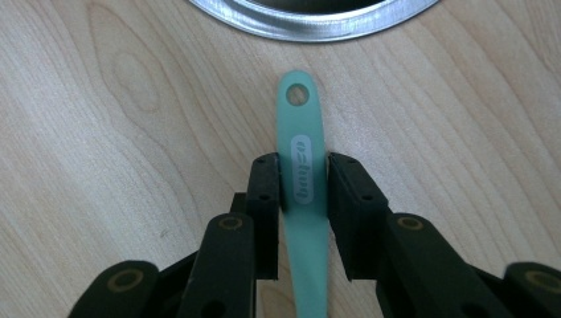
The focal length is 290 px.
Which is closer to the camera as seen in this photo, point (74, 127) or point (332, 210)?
point (332, 210)

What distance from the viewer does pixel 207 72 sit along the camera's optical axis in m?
0.107

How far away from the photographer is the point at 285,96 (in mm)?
98

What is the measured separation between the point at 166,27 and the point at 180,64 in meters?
0.014

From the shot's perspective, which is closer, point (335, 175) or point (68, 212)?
point (335, 175)

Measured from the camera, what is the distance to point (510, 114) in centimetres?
10.6

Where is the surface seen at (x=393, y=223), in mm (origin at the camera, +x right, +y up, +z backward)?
(27, -15, -69)

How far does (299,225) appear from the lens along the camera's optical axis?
0.092 metres

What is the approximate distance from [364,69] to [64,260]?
0.143m

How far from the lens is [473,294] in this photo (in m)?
0.049

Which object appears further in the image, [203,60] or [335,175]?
[203,60]

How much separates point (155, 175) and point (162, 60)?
0.145 ft

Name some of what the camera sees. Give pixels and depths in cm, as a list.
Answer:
- green handle (303, 164): 9.1 cm

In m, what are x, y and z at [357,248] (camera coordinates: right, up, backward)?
(0.021, -0.023, -0.075)

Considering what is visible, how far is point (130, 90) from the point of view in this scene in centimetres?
10.9

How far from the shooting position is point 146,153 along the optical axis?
112 mm

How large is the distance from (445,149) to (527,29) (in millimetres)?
50

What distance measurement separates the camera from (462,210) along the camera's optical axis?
111 millimetres
